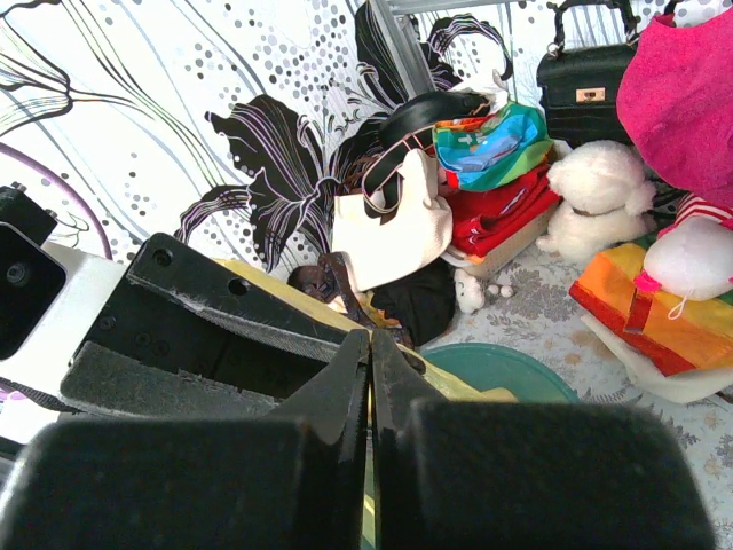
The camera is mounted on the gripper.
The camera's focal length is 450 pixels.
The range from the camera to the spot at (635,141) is 19.9 inches.
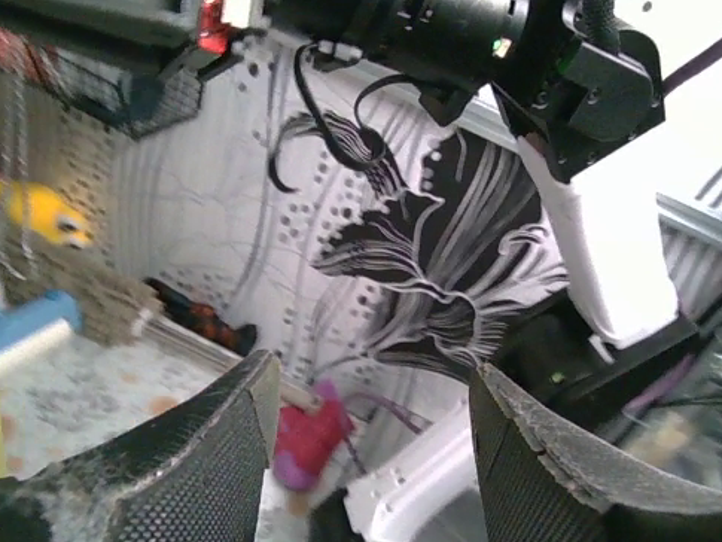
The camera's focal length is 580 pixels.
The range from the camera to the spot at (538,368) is 15.2 inches.
